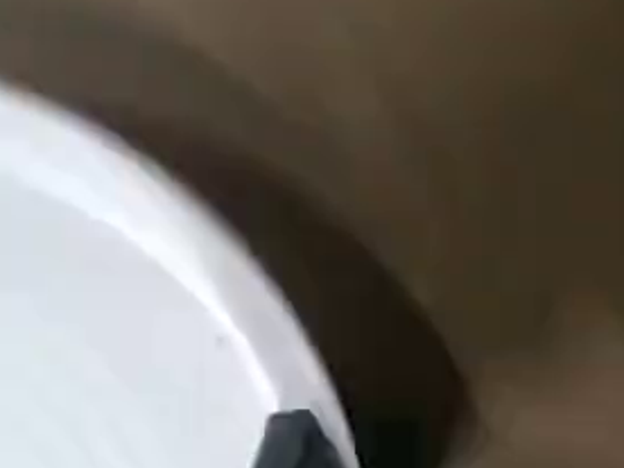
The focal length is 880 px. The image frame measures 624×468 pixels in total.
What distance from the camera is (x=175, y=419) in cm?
16.6

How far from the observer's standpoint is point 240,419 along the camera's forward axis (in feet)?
0.536

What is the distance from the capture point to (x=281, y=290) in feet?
0.542

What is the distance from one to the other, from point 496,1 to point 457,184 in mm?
35

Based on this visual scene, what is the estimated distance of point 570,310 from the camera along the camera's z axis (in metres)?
0.162

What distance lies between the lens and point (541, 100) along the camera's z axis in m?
0.158

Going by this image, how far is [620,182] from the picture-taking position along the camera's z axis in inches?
6.22

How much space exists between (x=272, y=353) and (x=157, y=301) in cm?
2.3

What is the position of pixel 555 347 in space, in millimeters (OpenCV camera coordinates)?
(45, 21, 163)

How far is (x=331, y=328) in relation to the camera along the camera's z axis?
0.165 metres

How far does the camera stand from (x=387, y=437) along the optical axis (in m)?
0.143

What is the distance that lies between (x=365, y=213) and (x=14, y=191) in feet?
0.208

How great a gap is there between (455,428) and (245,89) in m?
0.074

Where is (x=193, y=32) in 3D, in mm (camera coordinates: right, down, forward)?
(-22, -37, 161)

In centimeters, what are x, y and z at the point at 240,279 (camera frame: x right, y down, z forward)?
(-1.2, 0.8, 15.5)

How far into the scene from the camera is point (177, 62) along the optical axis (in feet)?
0.531
